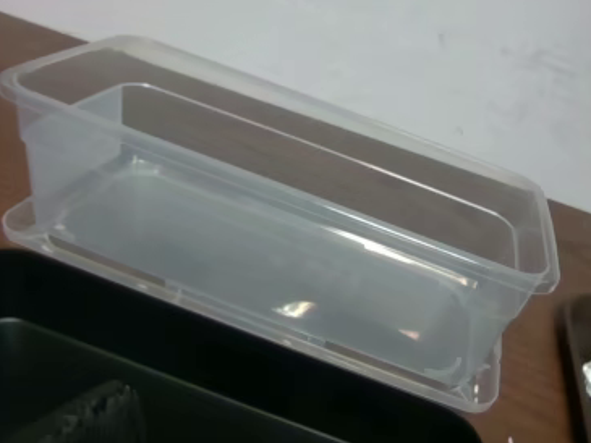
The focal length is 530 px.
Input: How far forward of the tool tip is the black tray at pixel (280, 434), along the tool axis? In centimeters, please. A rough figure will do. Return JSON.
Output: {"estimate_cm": 12}
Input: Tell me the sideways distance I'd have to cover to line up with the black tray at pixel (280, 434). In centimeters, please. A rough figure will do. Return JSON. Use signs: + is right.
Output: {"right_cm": -5}
